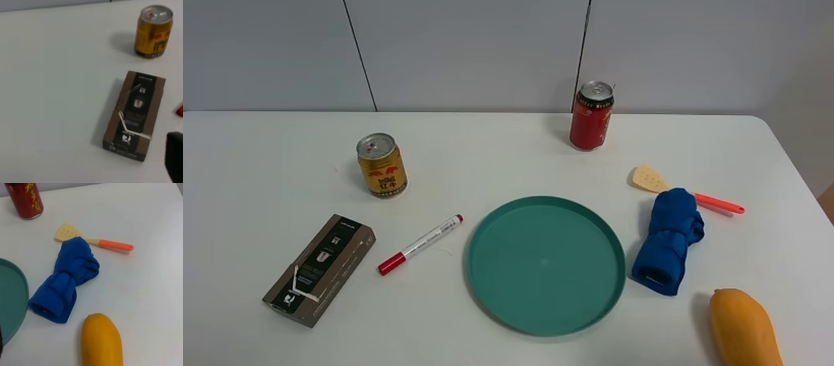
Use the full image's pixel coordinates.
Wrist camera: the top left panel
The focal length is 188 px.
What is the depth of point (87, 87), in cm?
42.8
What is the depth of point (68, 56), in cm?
49.0
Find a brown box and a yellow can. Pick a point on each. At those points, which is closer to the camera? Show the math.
Brown box: pixel (136, 114), depth: about 33.2 cm
Yellow can: pixel (153, 31), depth: about 39.7 cm
Compare the depths: 33.2 < 39.7
Closer: brown box
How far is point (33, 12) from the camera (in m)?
0.629
